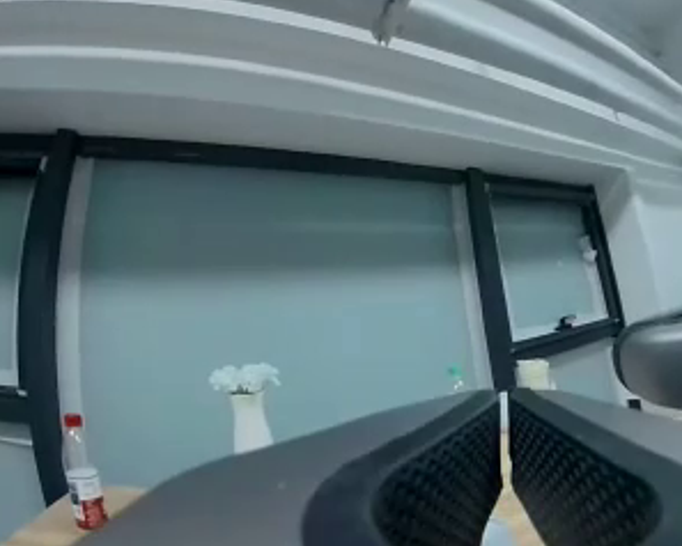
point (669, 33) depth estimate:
5ft
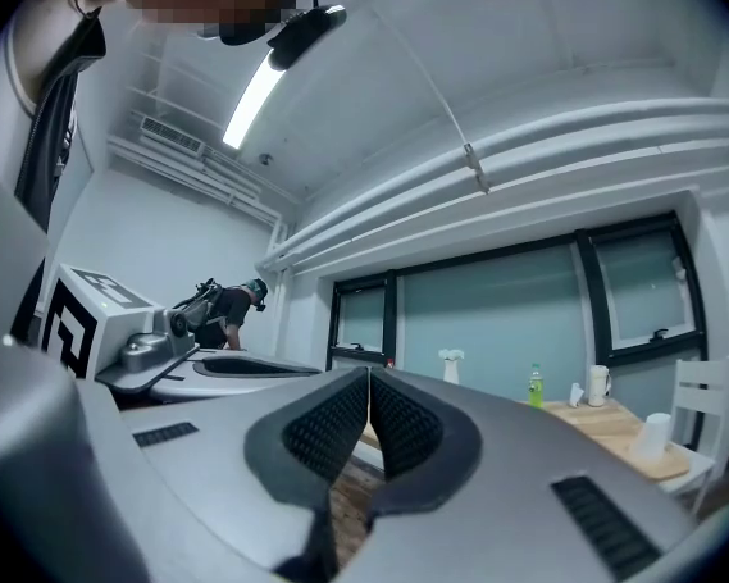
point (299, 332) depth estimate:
8ft
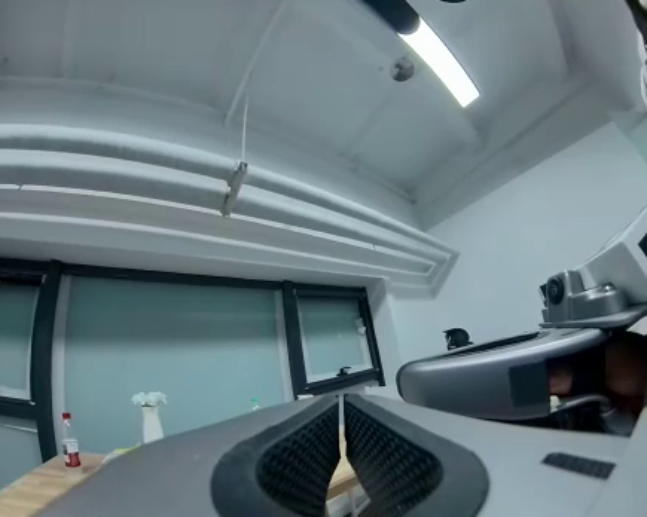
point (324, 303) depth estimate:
7ft
